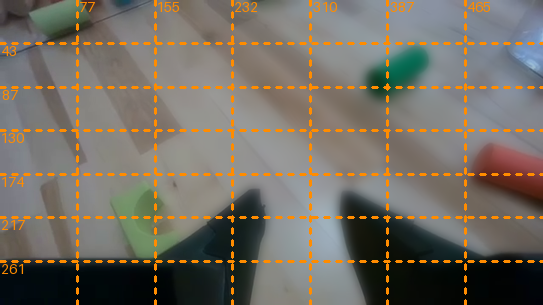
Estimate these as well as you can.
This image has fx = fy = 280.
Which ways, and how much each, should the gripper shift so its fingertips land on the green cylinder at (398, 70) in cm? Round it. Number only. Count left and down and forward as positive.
-11, -4, 19

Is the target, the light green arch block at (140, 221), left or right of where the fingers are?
left

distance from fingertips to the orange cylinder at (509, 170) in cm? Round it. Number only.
20

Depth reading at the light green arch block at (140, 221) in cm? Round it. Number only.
20

